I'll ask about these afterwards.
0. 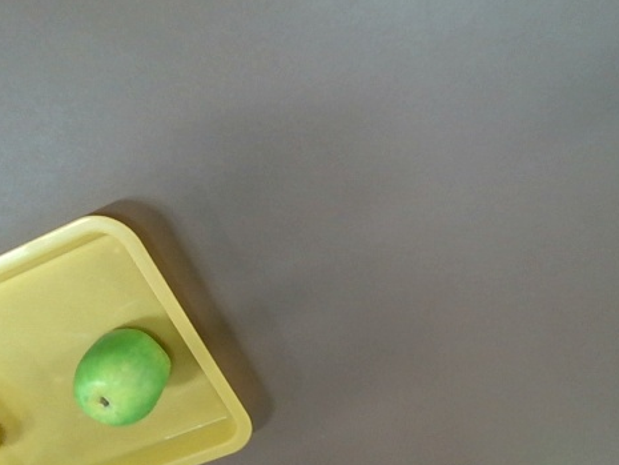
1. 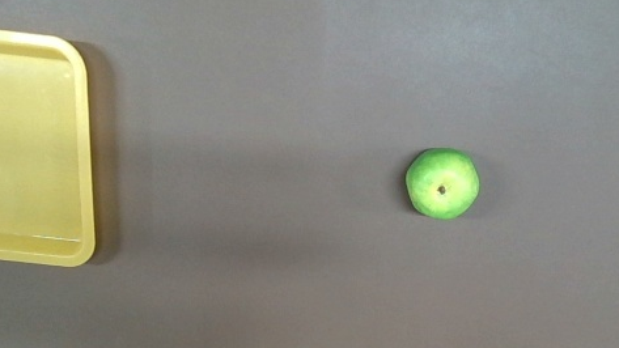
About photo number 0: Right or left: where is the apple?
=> left
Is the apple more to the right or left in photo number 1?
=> right
